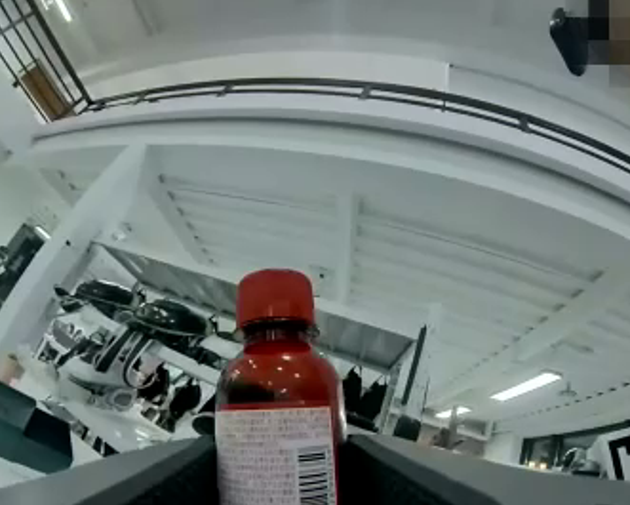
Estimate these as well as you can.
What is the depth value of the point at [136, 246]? Roughly 1.427 m from the viewpoint.
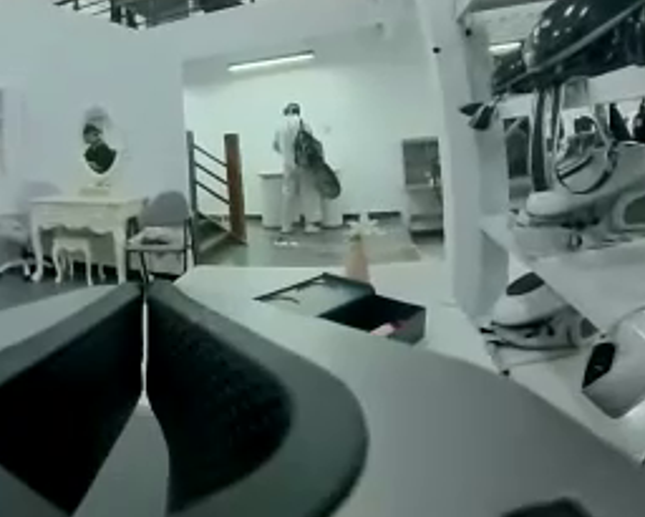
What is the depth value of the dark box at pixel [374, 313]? Roughly 0.821 m from the viewpoint.
